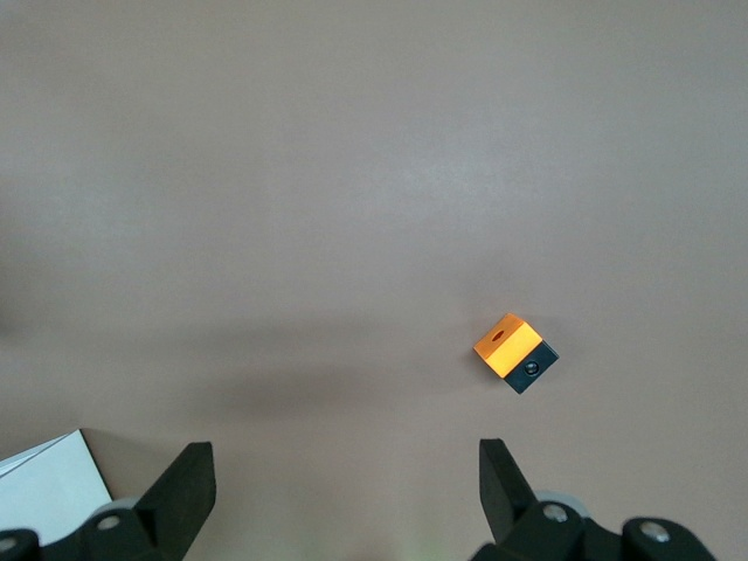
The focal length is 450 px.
Input: How big is the gap between the gripper tips and the block at (512, 347)? Report lengths in centimeters. A rough figure will do. Spell it out.
Output: forty-four centimetres
